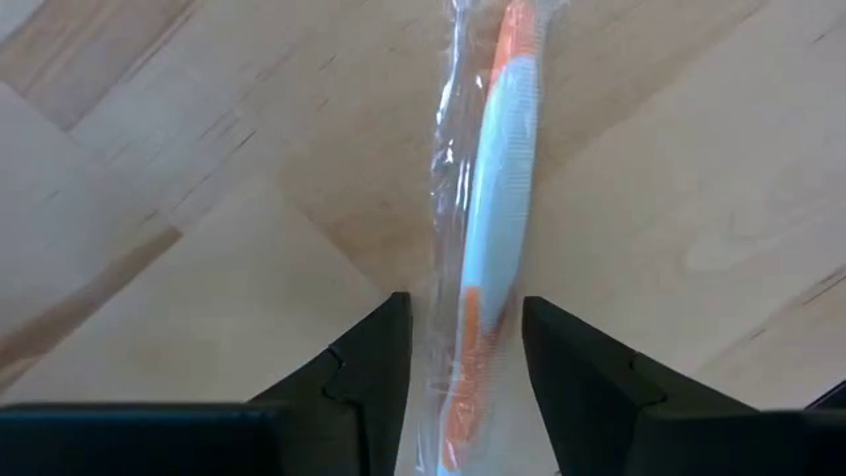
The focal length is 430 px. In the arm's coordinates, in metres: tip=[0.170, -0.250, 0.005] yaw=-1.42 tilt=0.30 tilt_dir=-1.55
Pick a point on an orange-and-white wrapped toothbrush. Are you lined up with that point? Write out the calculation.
Orange-and-white wrapped toothbrush: at (496, 226)
Where the gripper would land: (465, 316)
Offset right in the picture ≈ 0.007 m
Offset up in the picture ≈ 0.024 m
Picture right, in the arm's axes = (cos(yaw), sin(yaw)) = (cos(-1.42), sin(-1.42)) = (0.150, -0.989)
Picture up, in the arm's axes = (-sin(yaw), cos(yaw)) = (0.989, 0.150)
Move = offset right × picture right + offset up × picture up = 0.007 × (0.150, -0.989) + 0.024 × (0.989, 0.150) = (0.025, -0.003) m
Goal = tip + move = (0.170, -0.250) + (0.025, -0.003) = (0.195, -0.253) m
Length of the move = √(0.025² + (-0.003)²) = 0.025 m
Lined up (within 0.02 m)? 0.025 ≥ 0.02, so no
